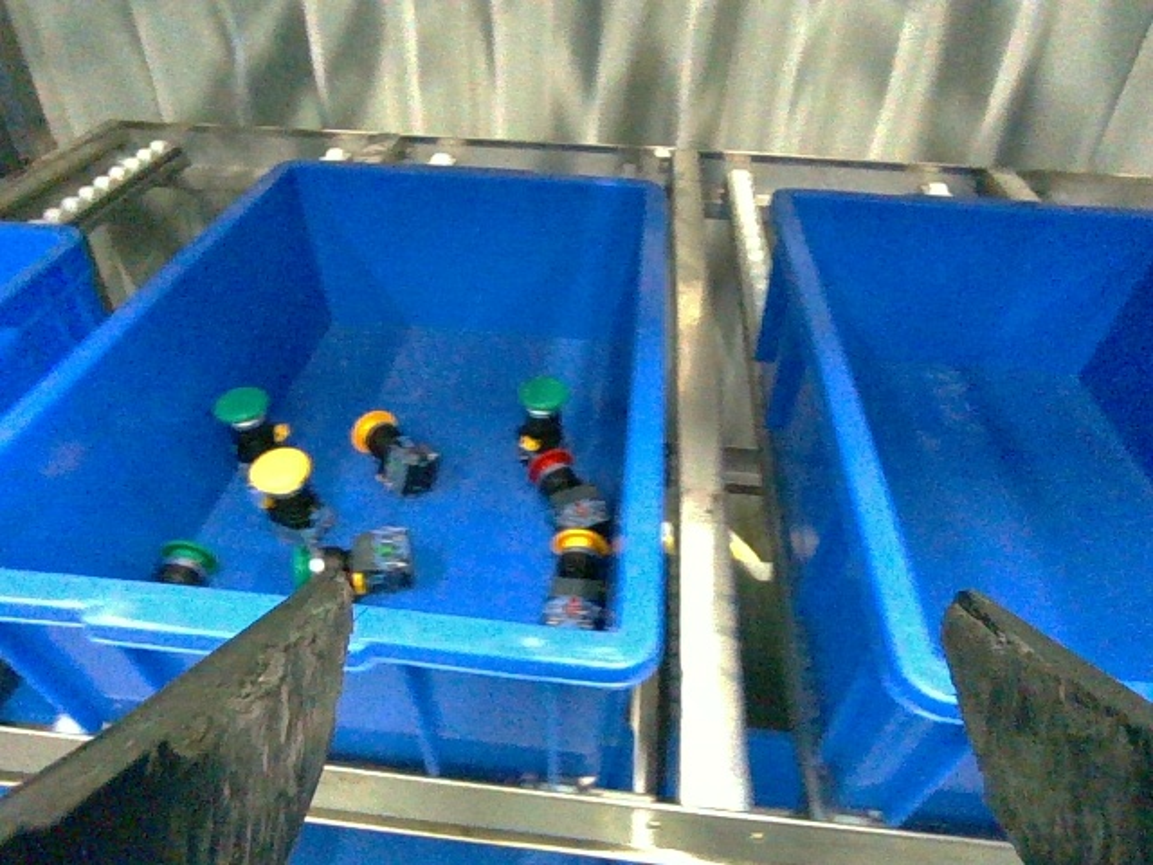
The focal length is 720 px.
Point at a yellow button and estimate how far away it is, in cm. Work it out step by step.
Location: (281, 471)
Edge pixels: (249, 472), (310, 472)
Apparent size = 310 - 249 = 61 px
Physical size ≈ 4.1 cm
Depth = focal length · physical size / apparent size = 720 · 4.1 / 61 = 48.4 cm
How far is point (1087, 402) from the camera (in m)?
0.683
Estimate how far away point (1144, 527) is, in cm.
57.3
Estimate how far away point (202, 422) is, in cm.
52.8
